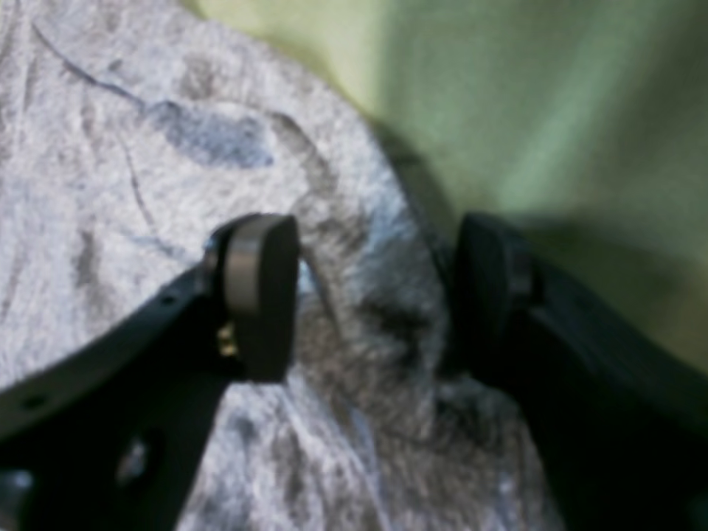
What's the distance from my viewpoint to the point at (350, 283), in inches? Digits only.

4.2

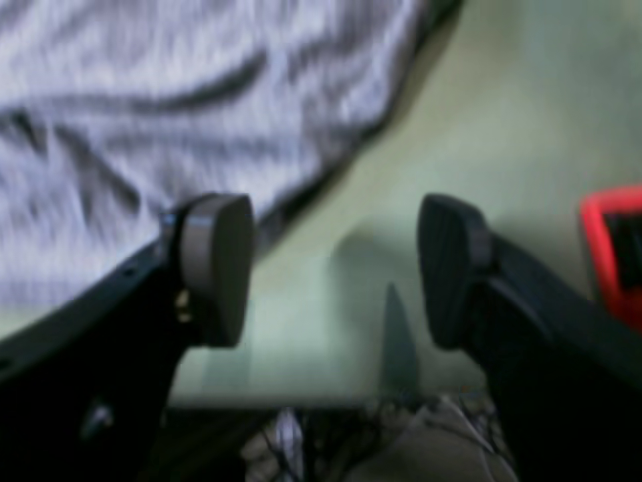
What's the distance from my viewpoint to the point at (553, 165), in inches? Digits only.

5.5

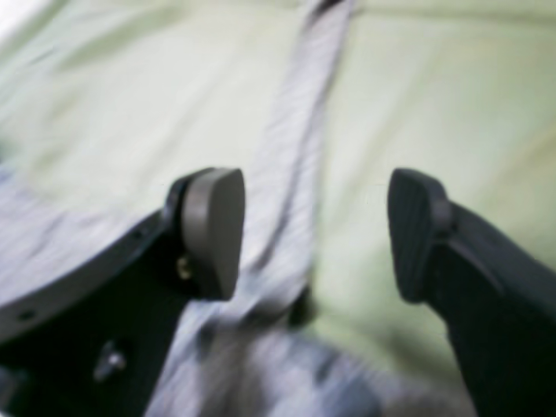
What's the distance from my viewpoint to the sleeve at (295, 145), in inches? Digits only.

9.2

